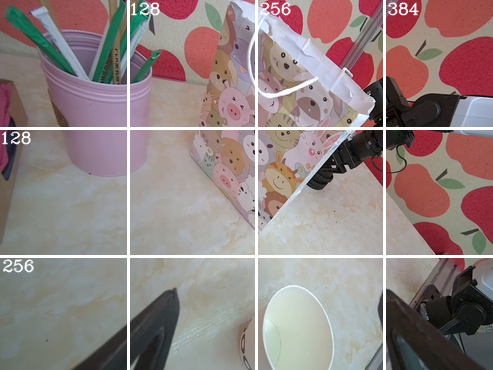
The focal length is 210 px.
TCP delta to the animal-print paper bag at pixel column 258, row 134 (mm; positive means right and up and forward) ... -24, +7, +243
